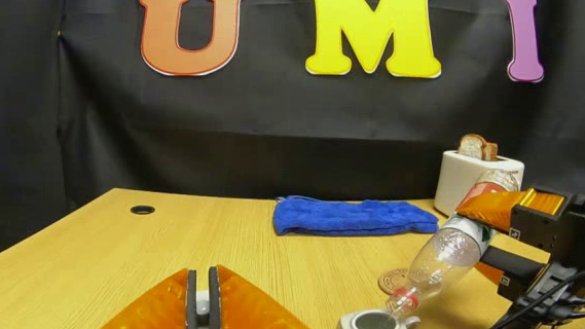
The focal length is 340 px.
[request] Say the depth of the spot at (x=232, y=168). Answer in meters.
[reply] ~0.794 m.
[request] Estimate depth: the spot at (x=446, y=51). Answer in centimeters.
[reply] ~72.4 cm.
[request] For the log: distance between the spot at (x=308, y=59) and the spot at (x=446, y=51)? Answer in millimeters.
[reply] ~361 mm.
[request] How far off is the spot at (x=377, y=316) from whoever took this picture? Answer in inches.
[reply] ~10.4 in.
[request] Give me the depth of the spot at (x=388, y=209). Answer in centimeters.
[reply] ~70.3 cm.
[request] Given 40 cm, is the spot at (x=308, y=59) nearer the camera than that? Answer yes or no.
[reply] No.
